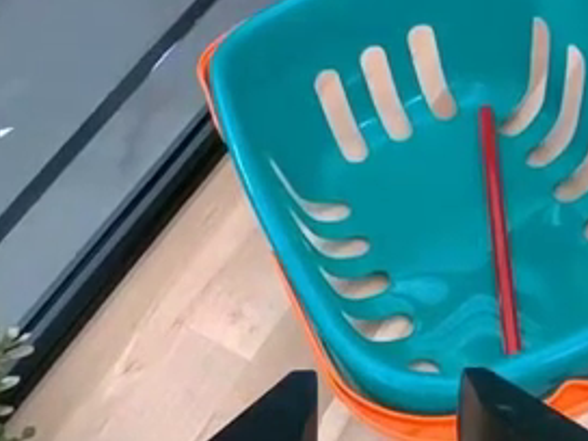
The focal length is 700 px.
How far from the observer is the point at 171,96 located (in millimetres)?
1962

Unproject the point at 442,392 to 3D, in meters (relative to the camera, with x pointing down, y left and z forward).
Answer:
(0.050, -0.043, 0.197)

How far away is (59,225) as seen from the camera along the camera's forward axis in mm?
1792

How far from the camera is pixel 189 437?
31.8 cm

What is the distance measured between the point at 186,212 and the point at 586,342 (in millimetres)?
255

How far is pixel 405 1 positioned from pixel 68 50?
209.4 centimetres

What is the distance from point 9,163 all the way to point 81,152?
0.766 feet

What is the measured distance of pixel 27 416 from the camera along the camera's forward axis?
1.161 feet

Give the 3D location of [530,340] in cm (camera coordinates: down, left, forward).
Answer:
(5.2, -10.2, 29.3)

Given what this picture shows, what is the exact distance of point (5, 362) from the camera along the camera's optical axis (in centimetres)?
21.8

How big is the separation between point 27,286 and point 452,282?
1556 mm

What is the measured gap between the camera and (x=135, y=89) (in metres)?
2.031

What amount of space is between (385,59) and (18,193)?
1734 mm

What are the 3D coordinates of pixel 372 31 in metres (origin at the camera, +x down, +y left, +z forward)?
(-0.095, -0.040, 0.361)

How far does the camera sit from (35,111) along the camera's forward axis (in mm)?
2123

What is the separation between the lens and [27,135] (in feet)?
6.773

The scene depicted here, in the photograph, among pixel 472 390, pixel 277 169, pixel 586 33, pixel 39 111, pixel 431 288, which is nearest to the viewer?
pixel 472 390

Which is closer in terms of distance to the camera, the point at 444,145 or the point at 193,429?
the point at 193,429

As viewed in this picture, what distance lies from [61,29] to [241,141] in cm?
228.6

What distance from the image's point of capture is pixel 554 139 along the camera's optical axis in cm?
34.5

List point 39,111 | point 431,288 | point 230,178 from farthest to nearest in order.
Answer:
point 39,111
point 230,178
point 431,288

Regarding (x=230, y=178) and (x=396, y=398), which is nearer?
(x=396, y=398)
